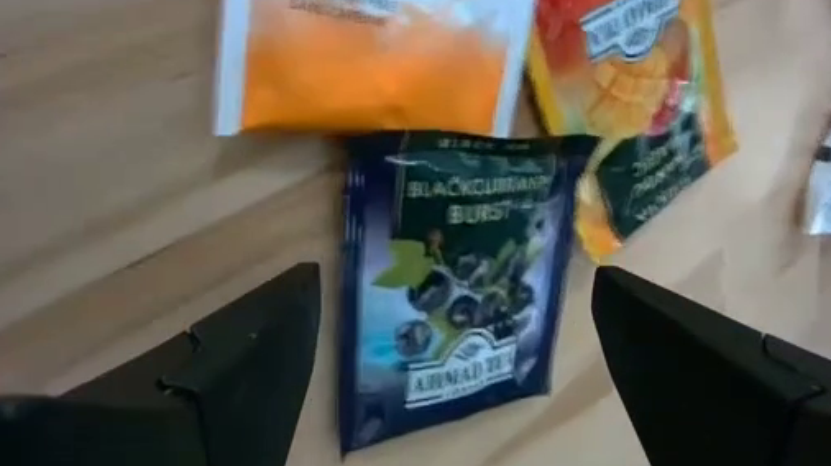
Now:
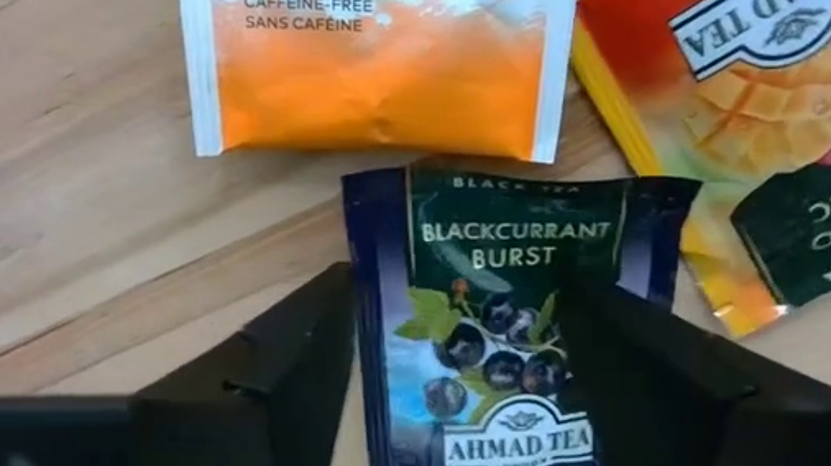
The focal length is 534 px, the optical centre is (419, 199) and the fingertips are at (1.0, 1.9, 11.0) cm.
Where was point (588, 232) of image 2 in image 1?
[535, 185]
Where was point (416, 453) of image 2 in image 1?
[380, 393]
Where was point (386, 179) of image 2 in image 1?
[386, 141]
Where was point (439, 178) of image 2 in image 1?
[430, 139]
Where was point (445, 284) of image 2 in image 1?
[424, 235]
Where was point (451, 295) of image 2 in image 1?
[427, 245]
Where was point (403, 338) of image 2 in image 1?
[380, 288]
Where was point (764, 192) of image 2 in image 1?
[615, 152]
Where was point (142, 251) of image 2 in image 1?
[125, 228]
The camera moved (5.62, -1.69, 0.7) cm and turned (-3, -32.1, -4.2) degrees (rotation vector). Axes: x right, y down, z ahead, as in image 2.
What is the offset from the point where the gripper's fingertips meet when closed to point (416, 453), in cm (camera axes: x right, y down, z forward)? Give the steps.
Match in image 1: (380, 393)
Lens distortion: small
Without the rotation = (380, 393) rotated by (3, 32.1, 4.2) degrees = (684, 390)
Disparity in x = 684 - 416 = 268 px
Pixels from centre = 684 - 419 = 265 px
Depth = (focal length · move right - pixels from centre · move ahead) / disparity = (534 · 5.62 - 265 · 0.7) / 268 = (3001.08 - 185.5) / 268 = 2815.58 / 268 = 10.5 cm
Right of the camera = (x - centre x) · depth / focal length = (416 - 419) · 10.5 / 534 = -0.1 cm
Down from the camera = (y - centre y) · depth / focal length = (453 - 199) · 10.5 / 534 = 5.0 cm
Offset = (right, down, depth) - fingertips = (-0.1, 5.0, 10.5) - (1.0, 1.9, 11.0) = (-1.1, 3.1, -0.5) cm
Would closing now pinch that exact spot? no
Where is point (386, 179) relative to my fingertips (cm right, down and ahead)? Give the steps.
Match in image 1: (386, 141)
Lens distortion: small
Without the rotation = (386, 141) rotated by (3, 32.1, 4.2) degrees = (717, 111)
Disparity in x = 717 - 386 = 331 px
Pixels from centre = 717 - 419 = 298 px
Depth = (focal length · move right - pixels from centre · move ahead) / disparity = (534 · 5.62 - 298 · 0.7) / 331 = (3001.08 - 208.6) / 331 = 2792.48 / 331 = 8.4 cm
Right of the camera = (x - centre x) · depth / focal length = (386 - 419) · 8.4 / 534 = -0.5 cm
Down from the camera = (y - centre y) · depth / focal length = (179 - 199) · 8.4 / 534 = -0.3 cm
Offset = (right, down, depth) - fingertips = (-0.5, -0.3, 8.4) - (1.0, 1.9, 11.0) = (-1.5, -2.2, -2.6) cm
Would closing now pinch that exact spot? no
